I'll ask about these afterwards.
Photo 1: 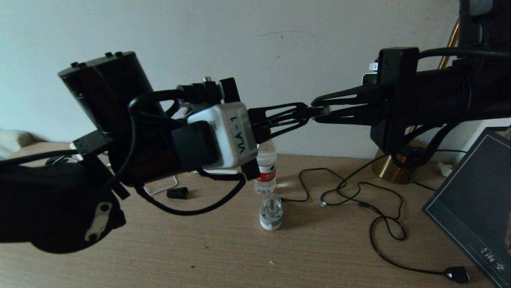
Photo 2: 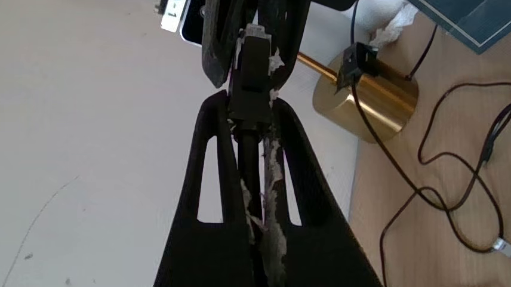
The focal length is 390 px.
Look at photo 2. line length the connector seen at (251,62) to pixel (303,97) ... 51.8 centimetres
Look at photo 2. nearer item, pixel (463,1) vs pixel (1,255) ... Pixel (1,255)
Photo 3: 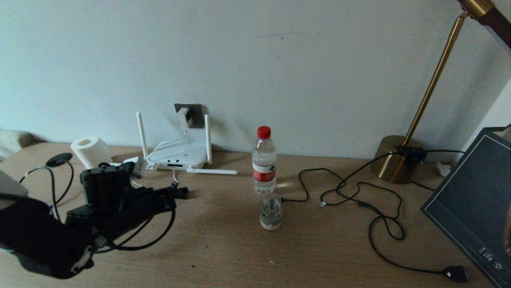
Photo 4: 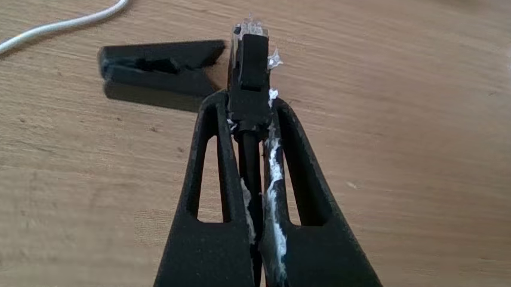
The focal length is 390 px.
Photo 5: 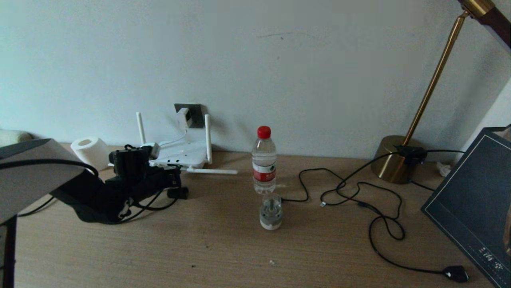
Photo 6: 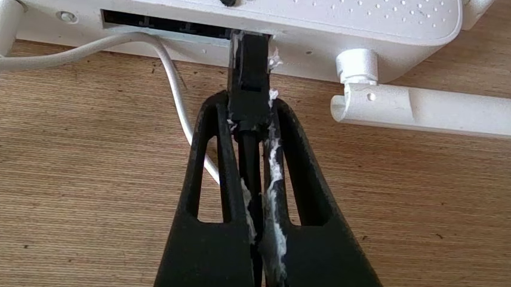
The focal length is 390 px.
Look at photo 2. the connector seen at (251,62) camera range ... 12.0 centimetres
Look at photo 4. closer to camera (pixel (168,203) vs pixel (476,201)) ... Pixel (168,203)
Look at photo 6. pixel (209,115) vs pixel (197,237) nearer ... Pixel (197,237)
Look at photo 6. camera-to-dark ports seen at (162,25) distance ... 12.5 centimetres
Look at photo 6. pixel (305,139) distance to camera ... 10.7 centimetres
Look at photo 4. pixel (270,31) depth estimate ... 20.7 centimetres
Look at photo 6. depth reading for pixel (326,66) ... 14.4 centimetres
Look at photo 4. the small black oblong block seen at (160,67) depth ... 16.3 centimetres
